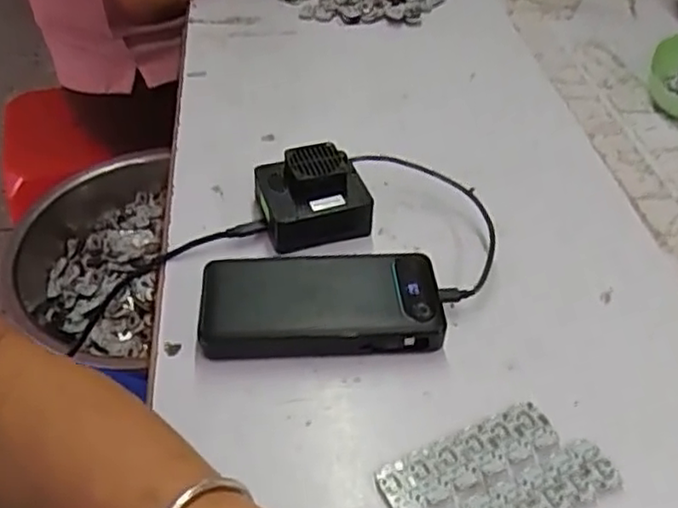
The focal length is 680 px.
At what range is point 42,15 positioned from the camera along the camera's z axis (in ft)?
2.919

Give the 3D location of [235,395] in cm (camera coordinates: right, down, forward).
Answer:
(-6.5, 8.7, 41.8)

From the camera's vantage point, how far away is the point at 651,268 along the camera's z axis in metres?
0.513

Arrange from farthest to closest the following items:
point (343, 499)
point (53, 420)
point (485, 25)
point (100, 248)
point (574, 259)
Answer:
point (100, 248) → point (485, 25) → point (574, 259) → point (343, 499) → point (53, 420)

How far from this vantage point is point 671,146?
638 mm

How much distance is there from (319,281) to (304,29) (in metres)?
0.422

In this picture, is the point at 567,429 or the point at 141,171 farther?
the point at 141,171

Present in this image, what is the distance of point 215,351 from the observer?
1.401 feet

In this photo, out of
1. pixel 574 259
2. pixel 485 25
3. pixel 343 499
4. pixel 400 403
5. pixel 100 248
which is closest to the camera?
pixel 343 499

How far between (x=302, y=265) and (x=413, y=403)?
118mm

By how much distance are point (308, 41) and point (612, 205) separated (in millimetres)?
368

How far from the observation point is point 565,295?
0.492 m

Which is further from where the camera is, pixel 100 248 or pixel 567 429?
pixel 100 248

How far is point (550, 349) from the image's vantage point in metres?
0.456

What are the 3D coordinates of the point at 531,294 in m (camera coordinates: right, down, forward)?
(0.135, 0.029, 0.491)

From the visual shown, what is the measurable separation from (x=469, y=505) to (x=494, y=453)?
1.43 inches

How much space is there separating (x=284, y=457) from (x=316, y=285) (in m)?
0.116

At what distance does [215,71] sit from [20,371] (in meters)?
0.450

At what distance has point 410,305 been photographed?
0.443 m

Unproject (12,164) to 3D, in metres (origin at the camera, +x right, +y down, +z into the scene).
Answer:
(-0.523, -0.142, 1.055)

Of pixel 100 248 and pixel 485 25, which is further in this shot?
pixel 100 248

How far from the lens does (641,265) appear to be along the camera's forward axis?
1.687 feet

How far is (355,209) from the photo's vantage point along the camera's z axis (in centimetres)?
50.3
